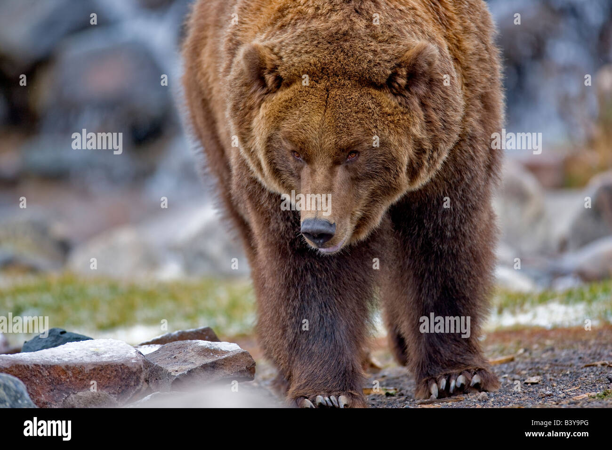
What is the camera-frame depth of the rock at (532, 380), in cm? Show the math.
Edge pixels: (523, 381), (541, 379)
Real size across the view ~ 12.9 cm
Apparent size = sqrt((541 - 523)**2 + (381 - 379)**2) = 18 px
Focal length ~ 690 px
Depth = focal length * real size / apparent size = 690 * 12.9 / 18 = 494.5 cm
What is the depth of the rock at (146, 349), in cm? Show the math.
Edge pixels: (134, 347), (162, 345)
Real size across the view ~ 19.3 cm
Apparent size = sqrt((162 - 134)**2 + (347 - 345)**2) = 28 px
Depth = focal length * real size / apparent size = 690 * 19.3 / 28 = 475.6 cm
